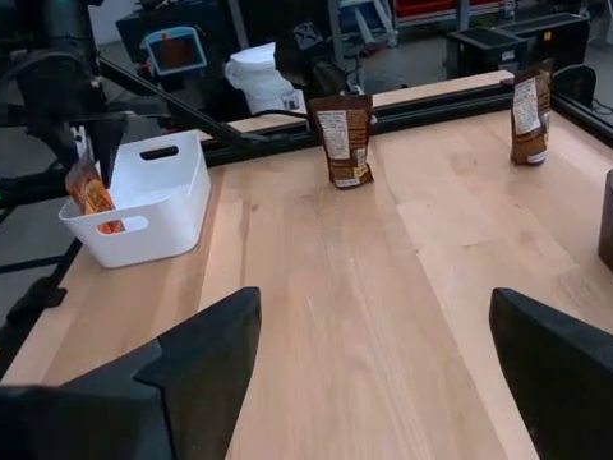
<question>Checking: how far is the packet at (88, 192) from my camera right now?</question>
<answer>approximately 0.47 m</answer>
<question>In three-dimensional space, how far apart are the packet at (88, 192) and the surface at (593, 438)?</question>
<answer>approximately 0.51 m</answer>
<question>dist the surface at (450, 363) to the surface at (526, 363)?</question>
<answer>approximately 0.26 m</answer>
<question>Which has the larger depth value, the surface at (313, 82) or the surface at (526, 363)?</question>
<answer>the surface at (313, 82)</answer>
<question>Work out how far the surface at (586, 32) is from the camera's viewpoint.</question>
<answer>approximately 2.09 m</answer>
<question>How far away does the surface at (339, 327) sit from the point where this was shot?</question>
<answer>approximately 0.38 m</answer>
